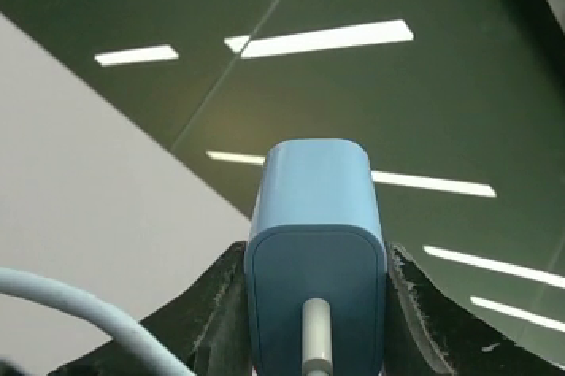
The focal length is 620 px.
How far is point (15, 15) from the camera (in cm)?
73.4
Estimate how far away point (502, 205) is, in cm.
132.2
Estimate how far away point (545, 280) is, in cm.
143.4
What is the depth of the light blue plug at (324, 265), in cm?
12.3
